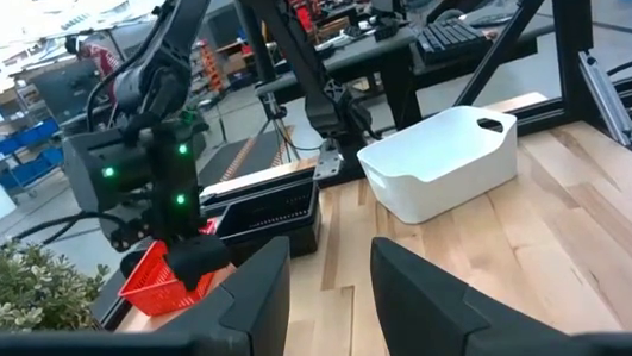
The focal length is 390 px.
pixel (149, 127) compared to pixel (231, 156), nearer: pixel (149, 127)
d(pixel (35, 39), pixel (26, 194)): 1.86 metres
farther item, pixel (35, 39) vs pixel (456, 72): pixel (35, 39)
